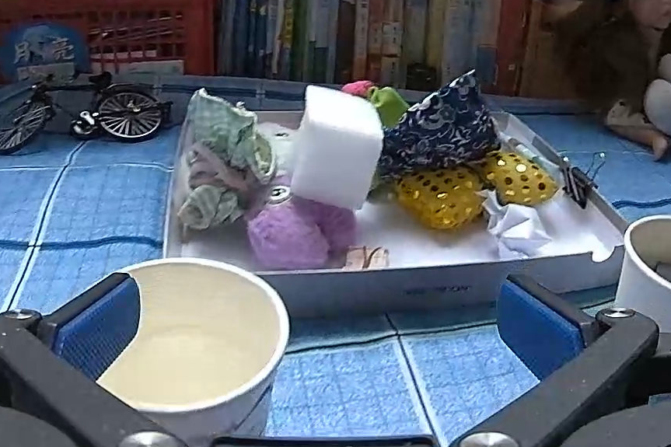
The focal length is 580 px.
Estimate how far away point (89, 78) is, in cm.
56.0
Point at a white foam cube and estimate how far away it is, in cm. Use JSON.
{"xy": [340, 127], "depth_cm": 34.4}
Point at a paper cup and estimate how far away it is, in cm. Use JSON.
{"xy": [656, 239], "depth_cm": 25.6}
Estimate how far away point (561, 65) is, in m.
0.651
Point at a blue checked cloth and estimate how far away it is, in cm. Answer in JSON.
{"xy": [34, 225], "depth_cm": 36.5}
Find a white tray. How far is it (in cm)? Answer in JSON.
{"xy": [457, 267], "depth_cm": 31.0}
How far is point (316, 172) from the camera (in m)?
0.352
